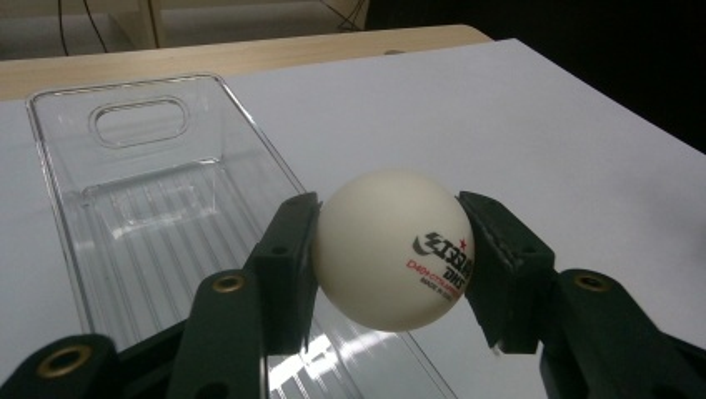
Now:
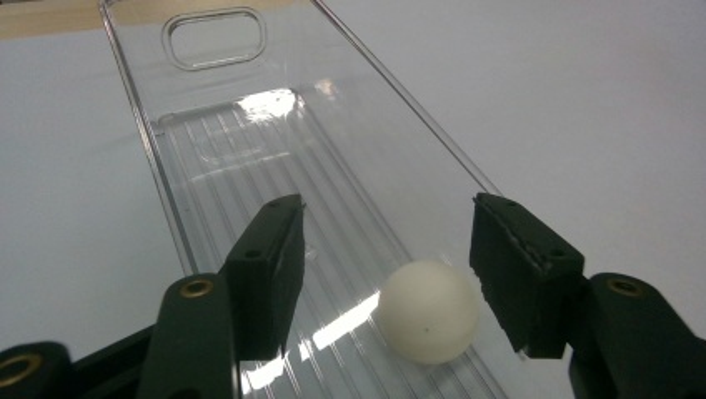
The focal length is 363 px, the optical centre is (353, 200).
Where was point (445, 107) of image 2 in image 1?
[349, 170]
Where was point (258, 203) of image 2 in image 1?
[175, 263]
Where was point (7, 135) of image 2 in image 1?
out of view
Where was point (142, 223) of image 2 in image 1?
[61, 287]
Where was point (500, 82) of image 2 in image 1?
[399, 147]
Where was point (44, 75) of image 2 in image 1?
out of view
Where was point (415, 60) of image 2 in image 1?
[327, 129]
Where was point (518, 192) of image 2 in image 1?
hidden
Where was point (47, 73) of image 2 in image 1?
out of view
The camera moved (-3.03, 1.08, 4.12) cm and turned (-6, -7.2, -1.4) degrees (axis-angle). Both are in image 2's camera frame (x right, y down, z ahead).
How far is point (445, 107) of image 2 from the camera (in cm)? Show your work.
Match in image 1: (349, 170)
Lens distortion: small
Corrected for the turn = (349, 170) rotated by (6, 7.2, 1.4) degrees = (396, 131)
Parallax in x = 396 - 445 = -49 px
Pixels from centre = 396 - 353 = 43 px
Depth = (focal length × move right - pixels from centre × move ahead) / parallax = (363 × (-3.03) - 43 × 4.12) / (-49) = (-1099.89 - 177.16) / (-49) = -1277.05 / (-49) = 26.1 cm
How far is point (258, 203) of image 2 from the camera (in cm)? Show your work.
Match in image 1: (175, 263)
Lens distortion: small
Corrected for the turn = (175, 263) rotated by (6, 7.2, 1.4) degrees = (229, 219)
Parallax in x = 229 - 258 = -29 px
Pixels from centre = 229 - 353 = -124 px
Depth = (focal length × move right - pixels from centre × move ahead) / parallax = (363 × (-3.03) - (-124) × 4.12) / (-29) = (-1099.89 - (-510.88)) / (-29) = -589.01 / (-29) = 20.3 cm
